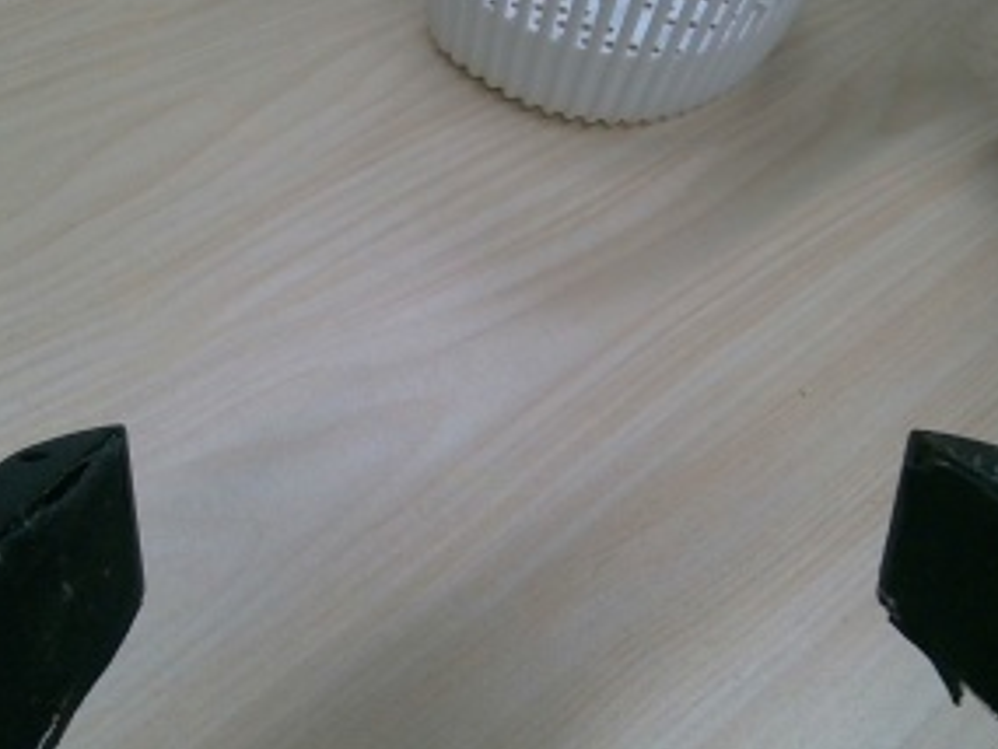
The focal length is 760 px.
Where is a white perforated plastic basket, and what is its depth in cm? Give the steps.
Position in the image: (597, 54)
Endpoints: (453, 57), (761, 57)
Size in the image = 761 − 453 = 308 px
True size ≈ 10.3 cm
Depth = focal length × true size ÷ size in the image = 760 × 10.3 ÷ 308 = 25.4 cm
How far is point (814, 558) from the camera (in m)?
0.198
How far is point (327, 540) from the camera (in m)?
0.188
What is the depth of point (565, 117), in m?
0.263
